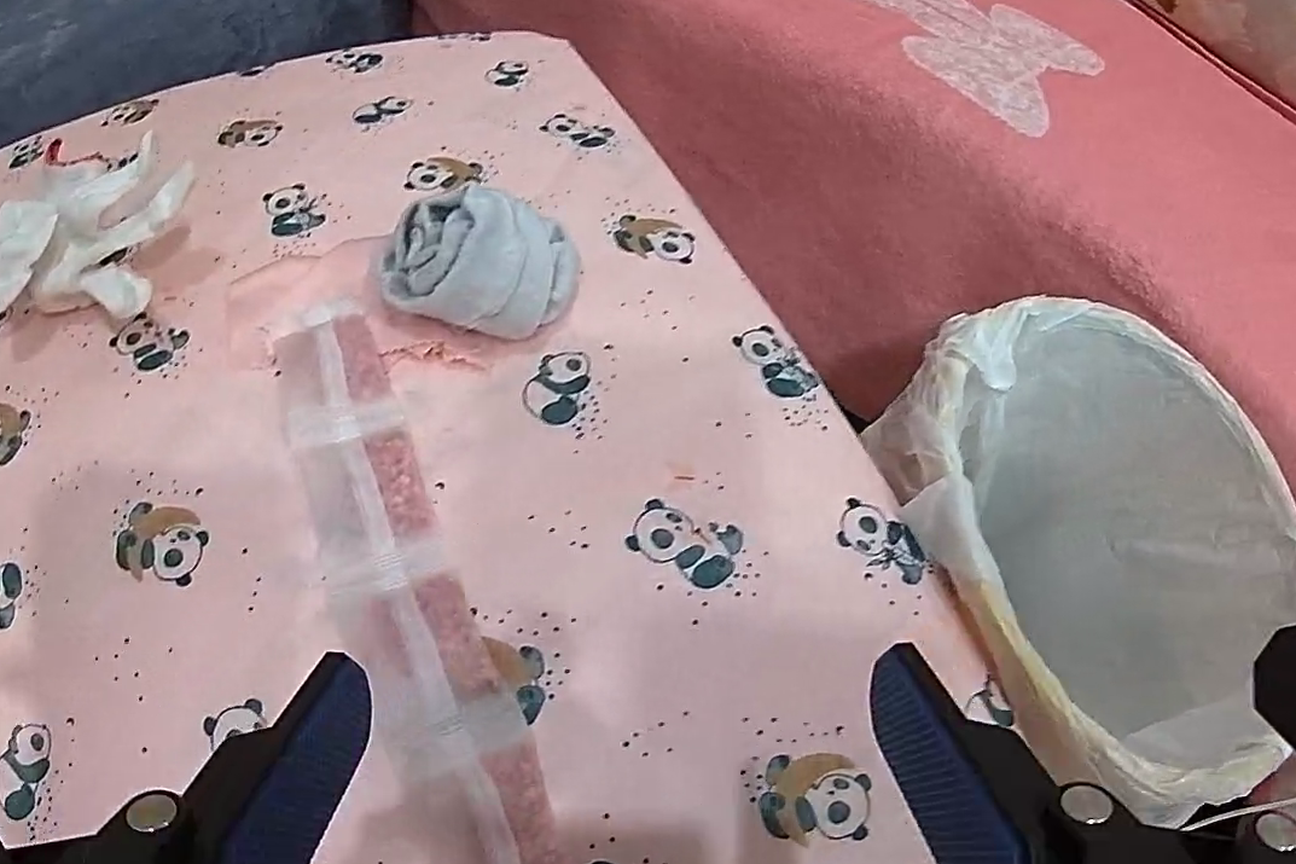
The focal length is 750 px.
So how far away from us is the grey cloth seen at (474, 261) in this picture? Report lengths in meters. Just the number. 0.23
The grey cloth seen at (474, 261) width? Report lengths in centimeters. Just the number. 7
